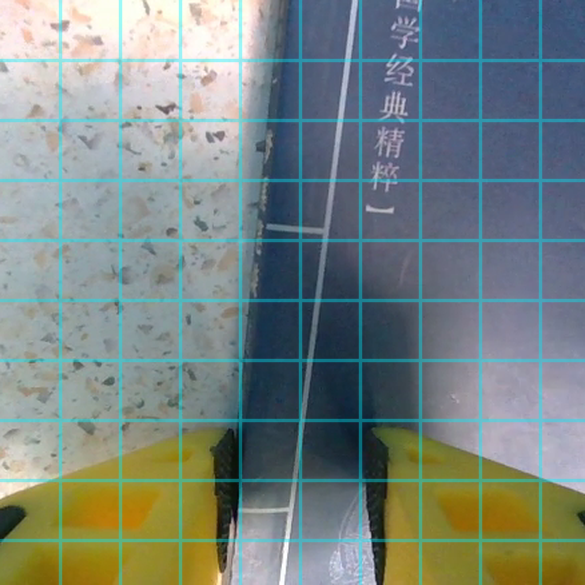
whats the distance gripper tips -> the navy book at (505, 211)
0.055 m
